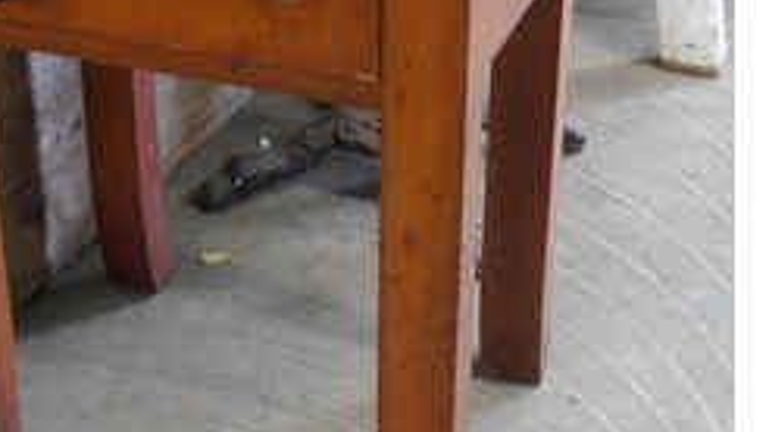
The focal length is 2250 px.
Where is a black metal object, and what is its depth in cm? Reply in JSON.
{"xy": [314, 148], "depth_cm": 263.7}
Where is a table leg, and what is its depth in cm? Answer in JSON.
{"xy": [426, 170], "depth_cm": 171.8}
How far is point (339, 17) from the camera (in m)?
1.688
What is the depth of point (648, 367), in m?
2.193
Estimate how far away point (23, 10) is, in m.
1.825
